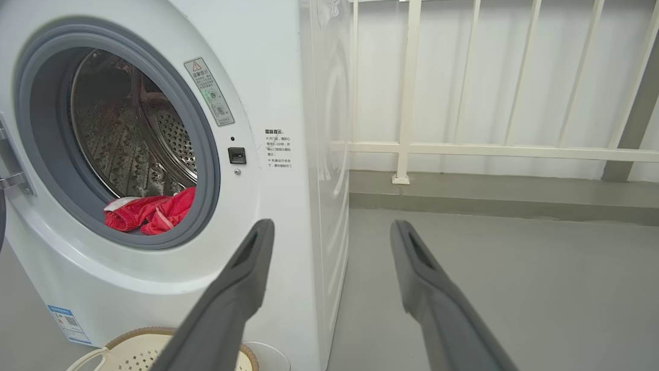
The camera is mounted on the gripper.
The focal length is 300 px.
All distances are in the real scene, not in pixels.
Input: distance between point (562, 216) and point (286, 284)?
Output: My estimate is 110.6 centimetres.
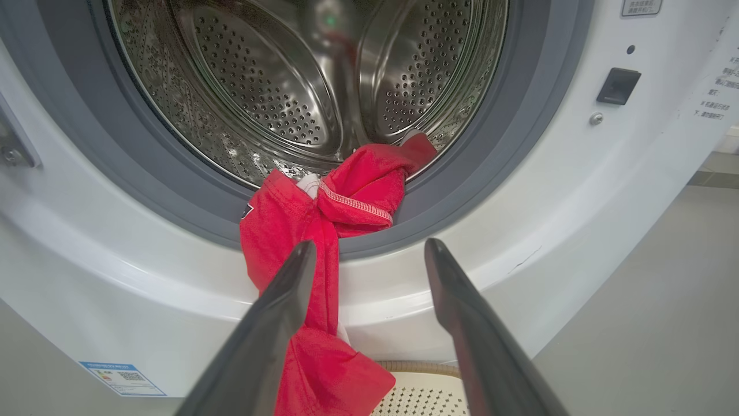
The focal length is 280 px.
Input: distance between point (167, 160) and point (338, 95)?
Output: My estimate is 34.1 centimetres.
